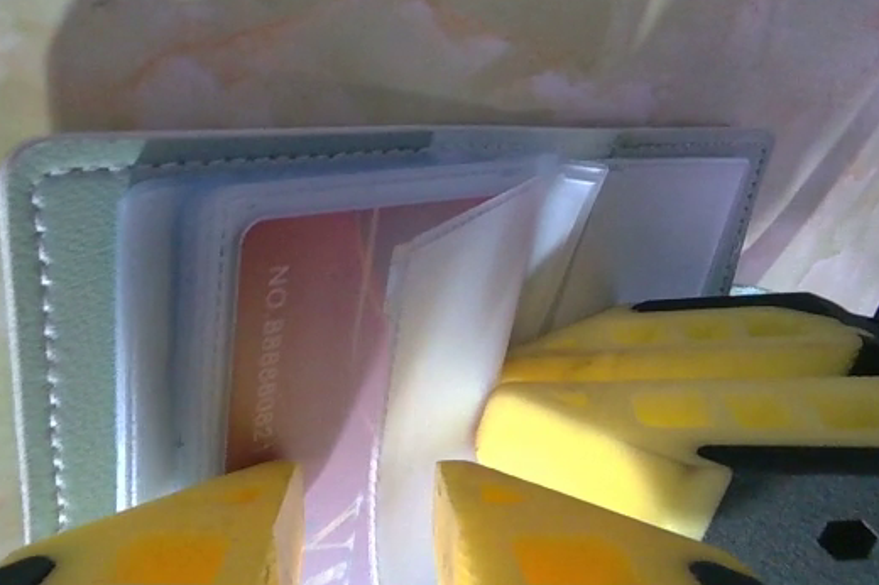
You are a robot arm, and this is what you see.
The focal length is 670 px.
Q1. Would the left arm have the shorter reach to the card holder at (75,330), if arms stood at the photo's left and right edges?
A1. Yes.

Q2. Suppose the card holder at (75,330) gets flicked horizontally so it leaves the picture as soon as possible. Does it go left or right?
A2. Left.

